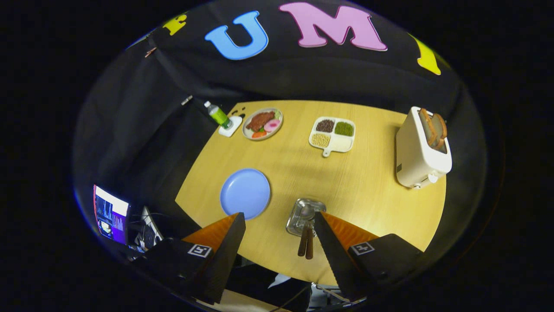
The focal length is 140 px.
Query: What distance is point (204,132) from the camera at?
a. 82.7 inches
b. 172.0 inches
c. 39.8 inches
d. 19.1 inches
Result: c. 39.8 inches
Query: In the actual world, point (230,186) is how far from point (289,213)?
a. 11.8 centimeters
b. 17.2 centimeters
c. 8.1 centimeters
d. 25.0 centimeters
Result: d. 25.0 centimeters
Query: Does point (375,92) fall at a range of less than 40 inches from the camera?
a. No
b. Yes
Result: b. Yes
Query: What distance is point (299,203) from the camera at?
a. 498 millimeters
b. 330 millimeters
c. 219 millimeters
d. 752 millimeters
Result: b. 330 millimeters
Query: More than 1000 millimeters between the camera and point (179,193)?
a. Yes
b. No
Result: b. No
